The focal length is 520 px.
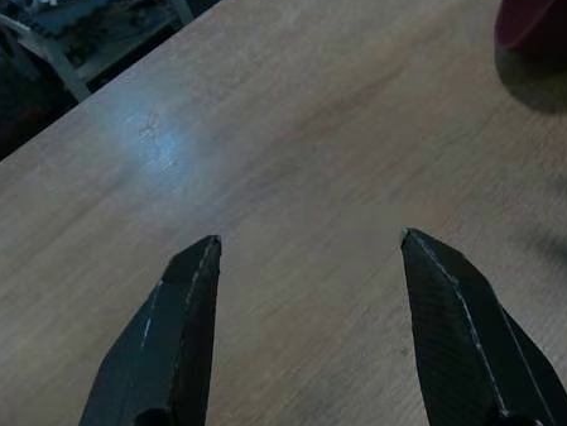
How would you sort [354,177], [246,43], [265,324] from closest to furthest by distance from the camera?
[265,324] → [354,177] → [246,43]

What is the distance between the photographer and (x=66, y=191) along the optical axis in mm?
313

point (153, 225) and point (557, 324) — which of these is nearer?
point (557, 324)

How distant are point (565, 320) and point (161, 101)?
0.894ft

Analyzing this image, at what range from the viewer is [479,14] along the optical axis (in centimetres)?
29.3

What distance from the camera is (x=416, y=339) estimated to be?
0.335 ft

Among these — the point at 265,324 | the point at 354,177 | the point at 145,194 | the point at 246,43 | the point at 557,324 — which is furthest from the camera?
the point at 246,43

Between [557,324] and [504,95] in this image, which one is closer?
[557,324]

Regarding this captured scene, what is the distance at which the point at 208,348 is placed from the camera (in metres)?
0.093

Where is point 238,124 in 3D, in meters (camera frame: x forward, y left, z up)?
(0.300, 0.027, 0.052)

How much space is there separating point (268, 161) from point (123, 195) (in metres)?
0.089

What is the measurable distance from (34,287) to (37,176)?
0.101 meters

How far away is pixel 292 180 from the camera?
0.254m

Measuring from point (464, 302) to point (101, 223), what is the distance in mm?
238

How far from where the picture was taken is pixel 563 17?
0.221m

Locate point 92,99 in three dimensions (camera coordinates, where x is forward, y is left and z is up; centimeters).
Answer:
(38.3, 14.6, 8.7)

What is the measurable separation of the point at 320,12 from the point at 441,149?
172 mm

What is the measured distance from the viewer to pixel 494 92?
24.8 centimetres

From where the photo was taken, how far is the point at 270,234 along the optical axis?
0.771ft

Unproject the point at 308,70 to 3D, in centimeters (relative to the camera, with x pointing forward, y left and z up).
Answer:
(31.3, -1.5, 8.8)

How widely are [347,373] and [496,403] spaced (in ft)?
0.385

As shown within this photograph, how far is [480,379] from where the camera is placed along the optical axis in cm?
7.2

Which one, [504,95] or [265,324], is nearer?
[265,324]
